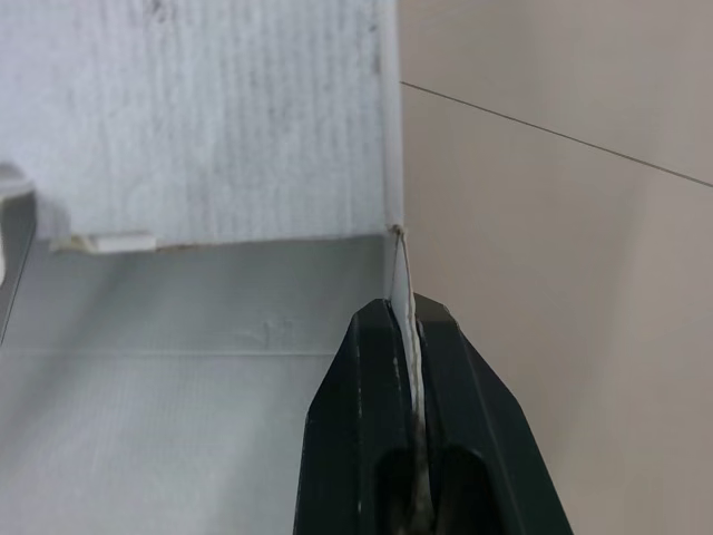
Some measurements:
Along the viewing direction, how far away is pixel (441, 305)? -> Roughly 80mm.
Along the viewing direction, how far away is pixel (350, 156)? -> Roughly 72mm.
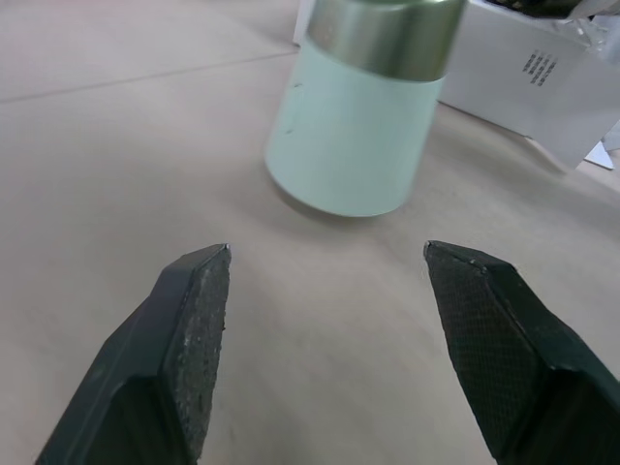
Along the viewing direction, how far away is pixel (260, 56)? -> Roughly 335mm.
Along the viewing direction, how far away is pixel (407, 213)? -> Roughly 225mm.
